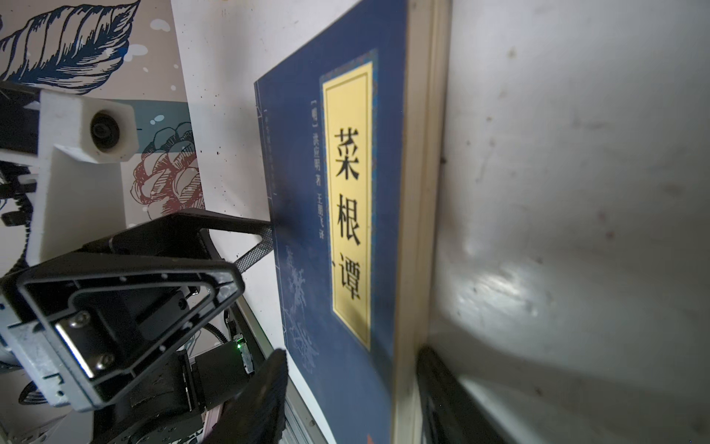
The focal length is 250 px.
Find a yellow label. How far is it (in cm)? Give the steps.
Pixel: (346, 90)
Edges: (347, 71), (347, 326)
Apparent span = 326 − 71 = 255 px
Physical span ≈ 9.4 cm
Depth = focal length × physical span / apparent span = 250 × 9.4 / 255 = 9.2 cm
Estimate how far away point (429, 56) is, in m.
0.07
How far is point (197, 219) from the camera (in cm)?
18.5
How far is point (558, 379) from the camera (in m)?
0.06
